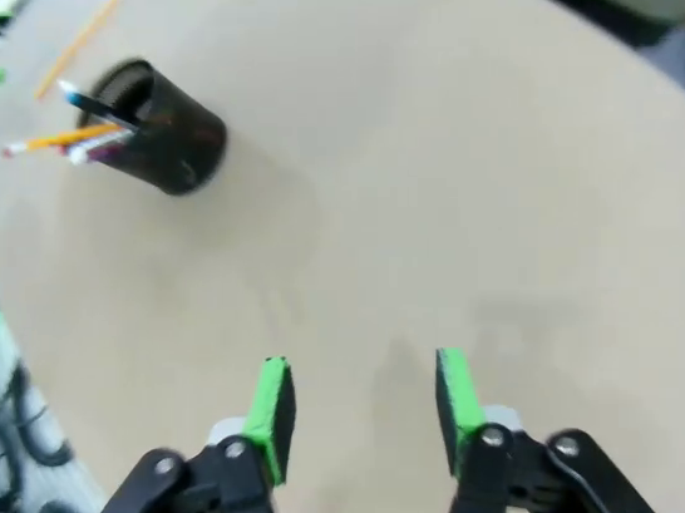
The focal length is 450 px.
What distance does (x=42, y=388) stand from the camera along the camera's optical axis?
0.392 m

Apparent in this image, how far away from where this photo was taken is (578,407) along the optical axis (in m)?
0.255

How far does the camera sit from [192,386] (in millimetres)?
337

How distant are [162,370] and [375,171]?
232 millimetres

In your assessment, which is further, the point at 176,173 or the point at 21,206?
the point at 21,206

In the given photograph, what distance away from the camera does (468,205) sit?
0.975 feet

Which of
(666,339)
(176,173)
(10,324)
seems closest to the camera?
(666,339)

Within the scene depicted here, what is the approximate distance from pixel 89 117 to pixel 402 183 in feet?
0.796

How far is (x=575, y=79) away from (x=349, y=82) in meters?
0.173

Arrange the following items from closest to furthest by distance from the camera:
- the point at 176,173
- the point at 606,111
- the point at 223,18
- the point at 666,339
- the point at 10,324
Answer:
the point at 666,339 → the point at 606,111 → the point at 176,173 → the point at 223,18 → the point at 10,324

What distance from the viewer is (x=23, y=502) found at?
1.841 ft

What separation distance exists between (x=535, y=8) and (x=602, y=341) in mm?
260

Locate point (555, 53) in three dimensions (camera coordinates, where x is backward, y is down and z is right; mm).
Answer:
(-295, -155, 159)

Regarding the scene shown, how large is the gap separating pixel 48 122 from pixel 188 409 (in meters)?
0.389

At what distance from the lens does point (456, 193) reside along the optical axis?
30.1 cm

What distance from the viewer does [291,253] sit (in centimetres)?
32.9

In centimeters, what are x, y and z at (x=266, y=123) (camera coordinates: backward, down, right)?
(-35.5, -10.8, -6.2)

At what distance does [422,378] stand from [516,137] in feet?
0.581

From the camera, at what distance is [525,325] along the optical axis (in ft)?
0.899

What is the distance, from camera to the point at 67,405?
14.86 inches

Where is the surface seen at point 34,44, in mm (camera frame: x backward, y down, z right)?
(-517, -320, -461)

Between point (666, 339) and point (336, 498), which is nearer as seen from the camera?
point (666, 339)
